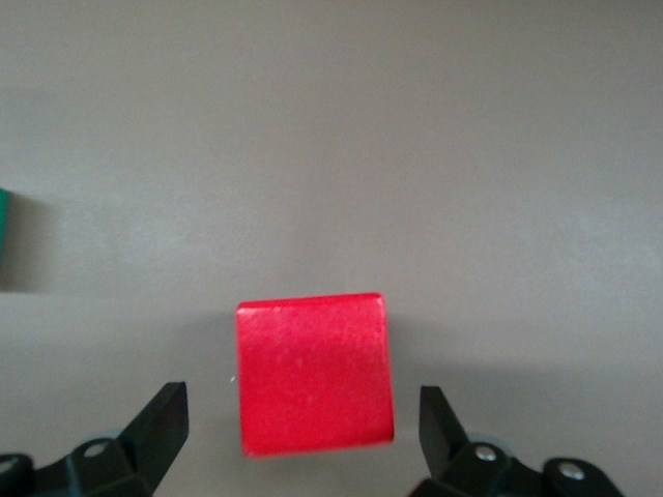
How far is the red block at (314,373) displaced vertically from the end effector's aim, in the end effector frame? up: 2.3 centimeters
what's the side-to-side gap from the fingers to the red block at (314,373) right: 0.4 centimeters
Report the depth value at the red block at (314,373). 13.2 centimeters
